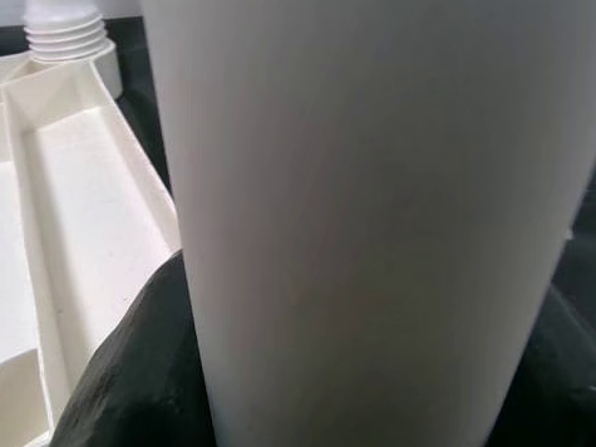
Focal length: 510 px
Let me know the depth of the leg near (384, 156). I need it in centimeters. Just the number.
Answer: 4.9
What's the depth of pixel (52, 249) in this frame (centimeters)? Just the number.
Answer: 25.9
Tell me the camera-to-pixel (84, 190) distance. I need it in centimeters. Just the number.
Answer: 30.1
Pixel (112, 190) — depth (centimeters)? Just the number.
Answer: 30.2
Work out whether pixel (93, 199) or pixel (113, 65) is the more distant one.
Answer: pixel (113, 65)
